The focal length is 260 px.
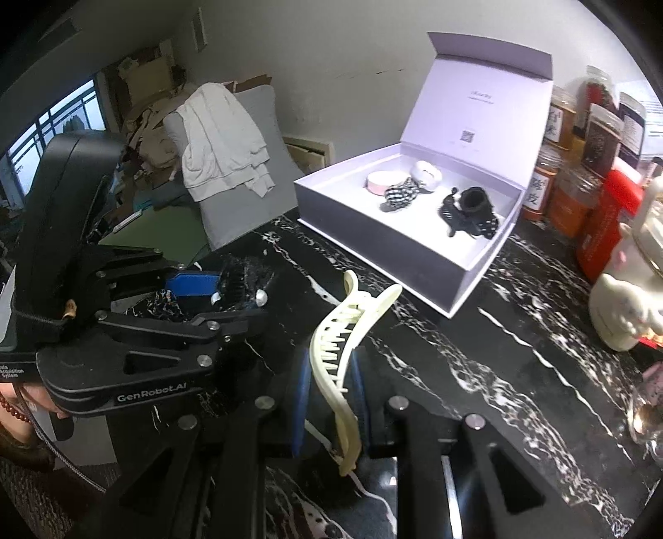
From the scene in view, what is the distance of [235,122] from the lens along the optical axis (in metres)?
0.724

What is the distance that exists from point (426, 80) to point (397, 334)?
0.437m

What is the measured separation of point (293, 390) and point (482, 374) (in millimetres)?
164

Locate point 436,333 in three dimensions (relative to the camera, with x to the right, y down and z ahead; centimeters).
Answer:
(9.2, 4.0, 20.2)

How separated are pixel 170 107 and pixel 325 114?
177.0 centimetres

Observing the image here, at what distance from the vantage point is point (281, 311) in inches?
9.23

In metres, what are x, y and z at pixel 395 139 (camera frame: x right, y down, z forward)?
(0.190, -0.420, 0.623)

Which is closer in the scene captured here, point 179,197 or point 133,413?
point 133,413

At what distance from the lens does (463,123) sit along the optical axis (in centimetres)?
29.3

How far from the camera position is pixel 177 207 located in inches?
31.92

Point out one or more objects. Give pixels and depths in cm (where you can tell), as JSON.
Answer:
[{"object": "checkered scrunchie", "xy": [399, 193], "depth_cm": 30.1}, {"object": "pink ring", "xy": [378, 182]}, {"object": "grey chair", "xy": [238, 213], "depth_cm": 80.9}, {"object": "open white box", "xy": [394, 253], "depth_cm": 22.4}, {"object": "white cloth", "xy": [223, 137], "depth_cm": 71.1}]

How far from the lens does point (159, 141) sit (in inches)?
56.46

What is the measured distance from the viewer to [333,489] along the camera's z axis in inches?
5.10

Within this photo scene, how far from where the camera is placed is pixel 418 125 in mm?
344

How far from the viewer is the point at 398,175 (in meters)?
0.352

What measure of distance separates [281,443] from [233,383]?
0.145 m

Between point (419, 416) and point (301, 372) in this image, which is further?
point (301, 372)

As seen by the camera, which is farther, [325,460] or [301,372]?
[325,460]
